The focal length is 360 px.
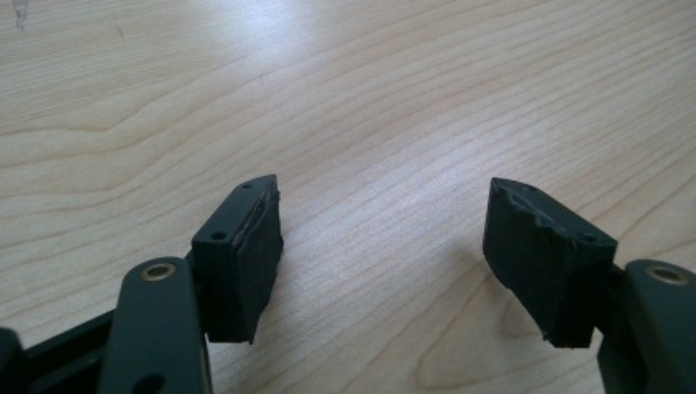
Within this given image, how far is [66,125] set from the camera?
0.399 feet

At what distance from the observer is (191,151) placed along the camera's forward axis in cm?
12.0

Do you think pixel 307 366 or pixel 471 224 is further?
pixel 471 224

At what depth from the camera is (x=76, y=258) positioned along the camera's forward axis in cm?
10.1

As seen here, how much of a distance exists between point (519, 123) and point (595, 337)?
0.08 meters

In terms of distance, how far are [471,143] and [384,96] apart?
3.7cm

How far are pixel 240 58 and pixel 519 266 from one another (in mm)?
124

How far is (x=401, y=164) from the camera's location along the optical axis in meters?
0.12

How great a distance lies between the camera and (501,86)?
0.14 m

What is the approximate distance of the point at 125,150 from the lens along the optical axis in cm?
11.8

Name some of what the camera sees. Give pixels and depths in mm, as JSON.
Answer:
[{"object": "brass-coloured rivet", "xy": [158, 271], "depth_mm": 64}]

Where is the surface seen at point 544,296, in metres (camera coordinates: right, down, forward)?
(0.040, 0.020, 0.071)

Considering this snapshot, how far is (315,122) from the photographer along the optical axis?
5.04 inches

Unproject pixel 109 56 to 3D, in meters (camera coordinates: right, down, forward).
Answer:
(-0.093, -0.055, 0.138)

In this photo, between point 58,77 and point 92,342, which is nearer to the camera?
point 92,342

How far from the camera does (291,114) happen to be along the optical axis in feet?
0.42

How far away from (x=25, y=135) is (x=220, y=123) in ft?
0.21

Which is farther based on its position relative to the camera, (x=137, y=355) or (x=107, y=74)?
(x=107, y=74)
